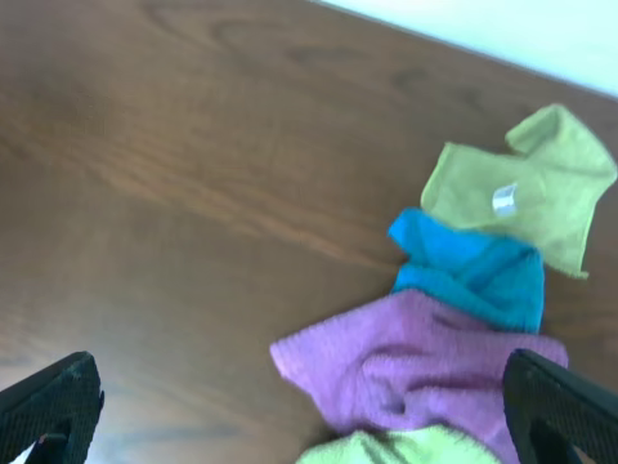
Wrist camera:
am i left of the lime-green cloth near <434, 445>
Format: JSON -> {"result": true}
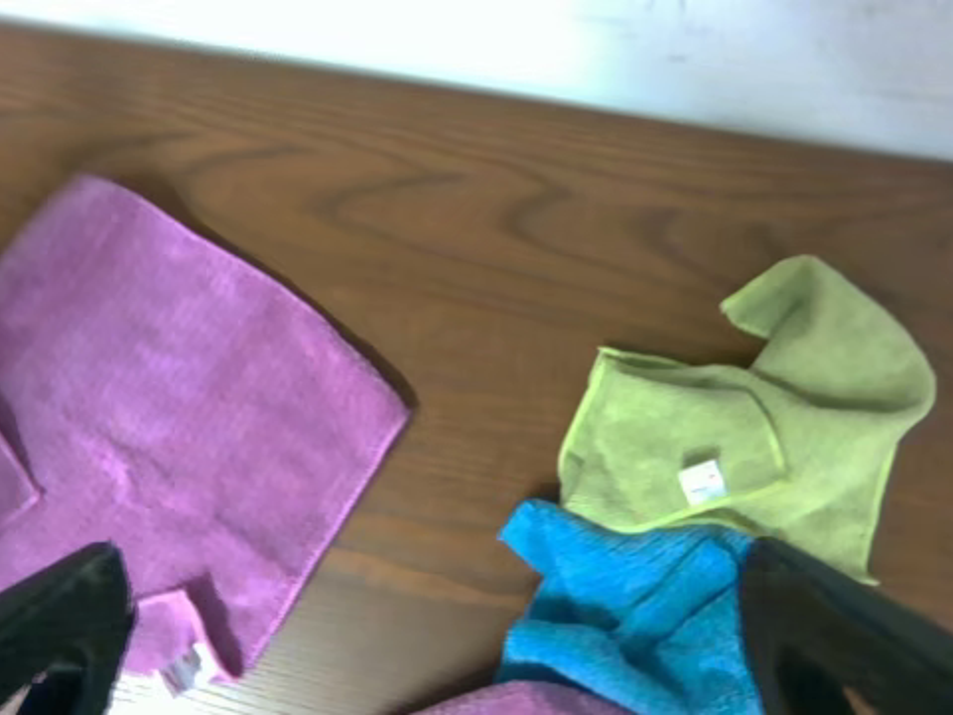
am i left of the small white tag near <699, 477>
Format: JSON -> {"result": true}
